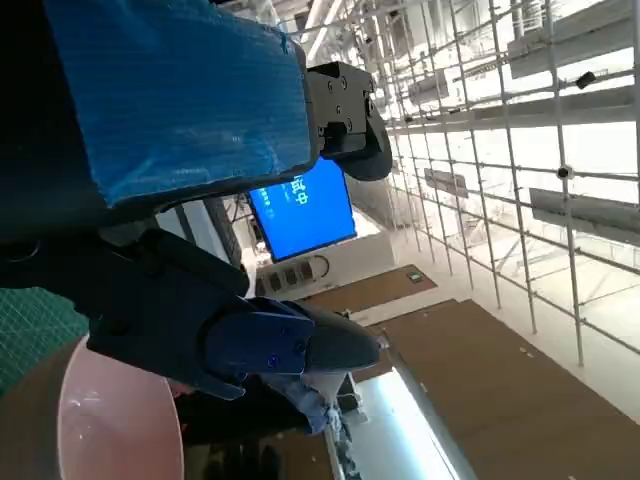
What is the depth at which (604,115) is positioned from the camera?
2491mm
